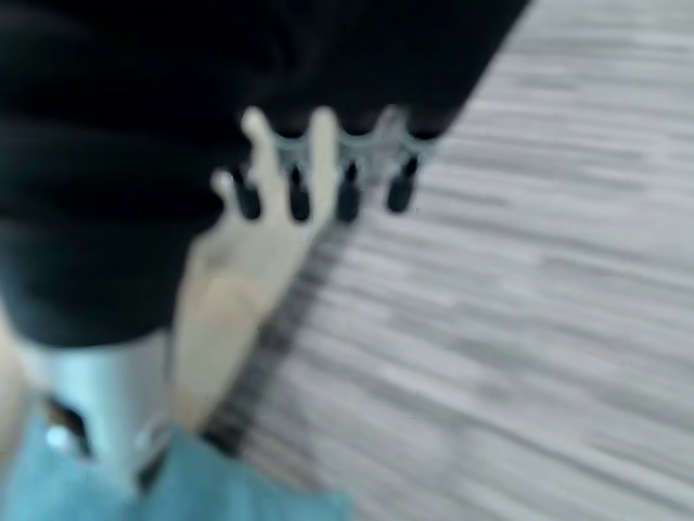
Input: How far does the camera sit from the spot at (230, 279)? Use millimetres. No need to be exact.
Output: 502
Input: How far does the camera sit from the spot at (530, 281)? Use millimetres. No need to be exact.
Output: 571
Input: How far does the camera sit from the spot at (626, 343)? Use millimetres. No need to be exact.
Output: 483
Input: How far does the camera sit from the spot at (165, 297)? Use millimetres. No need to be exact.
Output: 87
Input: How far does the camera sit from the spot at (682, 242)? Use millimetres. No need to be exact.
Output: 545
Input: How far does the camera sit from the spot at (572, 77)? Use millimetres. No need to be exact.
Output: 825
Input: how about the spot at (214, 380), is it farther than 1000 millimetres from the camera
Reply YES or NO.
Output: NO.
